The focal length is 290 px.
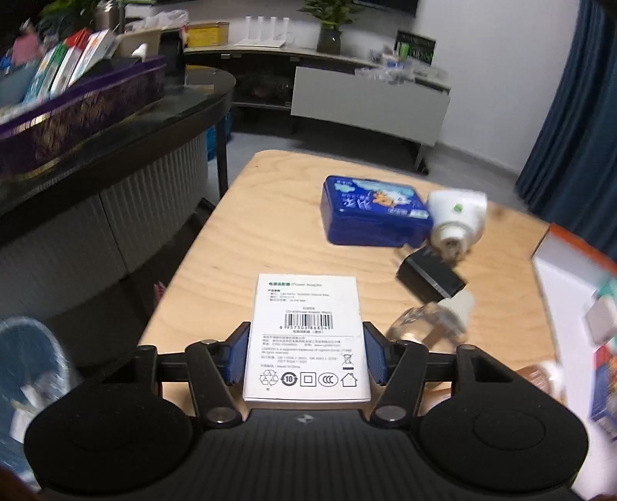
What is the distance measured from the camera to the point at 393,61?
96.5 cm

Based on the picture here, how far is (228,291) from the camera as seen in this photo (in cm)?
19.2

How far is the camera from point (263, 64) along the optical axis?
1.013 meters

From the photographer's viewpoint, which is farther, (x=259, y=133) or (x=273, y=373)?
(x=259, y=133)

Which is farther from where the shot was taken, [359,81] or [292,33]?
[292,33]

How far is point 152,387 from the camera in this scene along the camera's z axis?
66 millimetres

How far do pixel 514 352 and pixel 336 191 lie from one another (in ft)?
0.674

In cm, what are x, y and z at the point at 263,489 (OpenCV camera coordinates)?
(-0.8, 4.0, 3.9)

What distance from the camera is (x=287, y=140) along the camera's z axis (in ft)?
4.145

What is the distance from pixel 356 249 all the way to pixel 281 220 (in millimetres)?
70

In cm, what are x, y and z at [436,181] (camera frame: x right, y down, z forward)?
(61.0, -39.2, 122.1)

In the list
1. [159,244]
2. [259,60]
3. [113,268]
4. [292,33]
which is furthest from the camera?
[292,33]

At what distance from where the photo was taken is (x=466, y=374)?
72mm

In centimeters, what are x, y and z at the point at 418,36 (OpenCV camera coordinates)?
(53.6, -109.4, 97.1)

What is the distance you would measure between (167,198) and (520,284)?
1.496ft

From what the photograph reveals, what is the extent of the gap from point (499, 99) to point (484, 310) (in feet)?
5.330

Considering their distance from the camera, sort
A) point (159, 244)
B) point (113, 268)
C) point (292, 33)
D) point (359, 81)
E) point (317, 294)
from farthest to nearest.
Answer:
point (292, 33) > point (359, 81) > point (159, 244) > point (113, 268) > point (317, 294)

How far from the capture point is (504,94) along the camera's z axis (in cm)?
110.5

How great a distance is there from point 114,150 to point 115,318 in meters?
0.386

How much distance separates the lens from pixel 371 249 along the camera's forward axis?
0.240 metres

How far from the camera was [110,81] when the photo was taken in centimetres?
18.9

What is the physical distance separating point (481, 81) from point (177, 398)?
69.36 inches

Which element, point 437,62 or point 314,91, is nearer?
point 314,91
